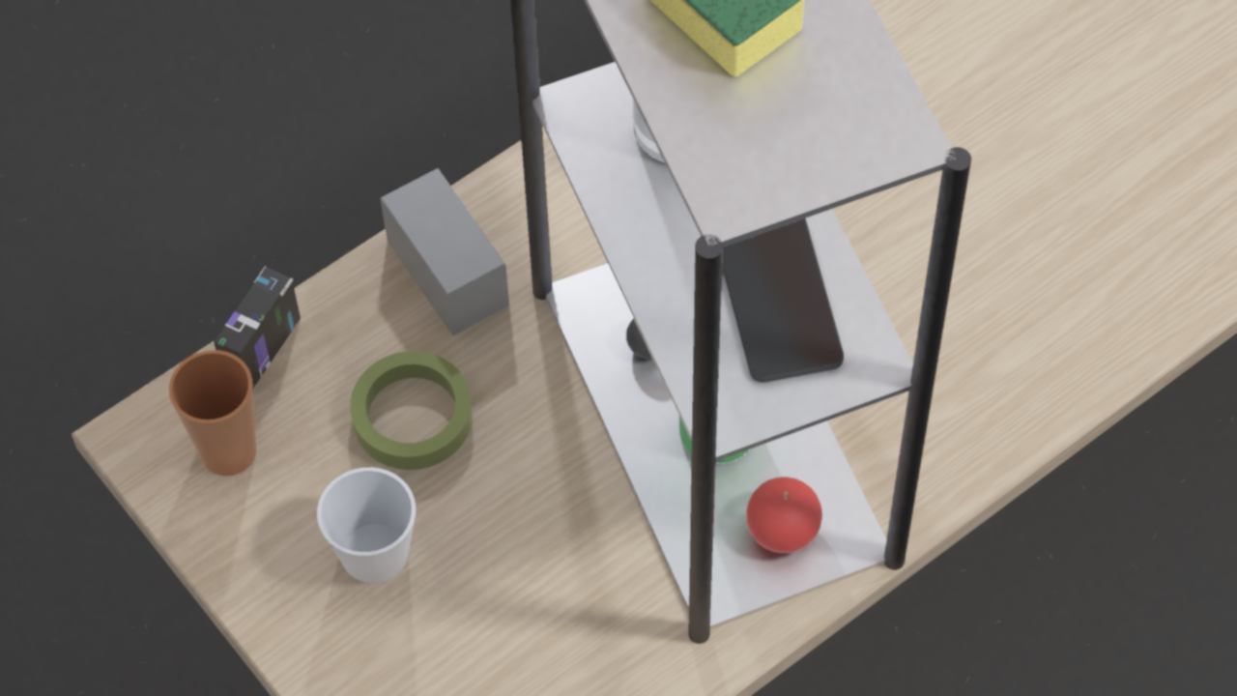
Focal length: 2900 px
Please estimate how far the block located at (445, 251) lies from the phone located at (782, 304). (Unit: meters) 0.41 meters.
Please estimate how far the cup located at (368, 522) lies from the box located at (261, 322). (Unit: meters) 0.19 meters.
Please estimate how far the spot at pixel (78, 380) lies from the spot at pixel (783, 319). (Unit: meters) 1.27 meters.
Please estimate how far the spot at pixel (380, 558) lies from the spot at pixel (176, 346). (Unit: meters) 0.95 meters.
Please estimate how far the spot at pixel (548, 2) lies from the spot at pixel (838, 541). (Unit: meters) 1.23 meters.
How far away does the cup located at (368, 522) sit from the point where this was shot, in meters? 2.41 meters.
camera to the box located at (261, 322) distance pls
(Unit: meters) 2.44 meters.
